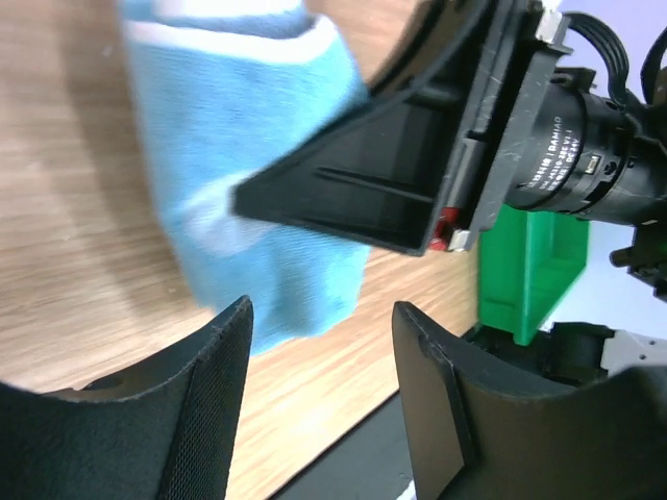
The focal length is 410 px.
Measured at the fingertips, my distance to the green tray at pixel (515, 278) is 387 millimeters.
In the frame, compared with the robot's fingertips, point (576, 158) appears higher.
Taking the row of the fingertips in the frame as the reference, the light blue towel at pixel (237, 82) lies above it.
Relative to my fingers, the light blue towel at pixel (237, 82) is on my left.
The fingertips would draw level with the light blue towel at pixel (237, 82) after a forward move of 47 millimeters.
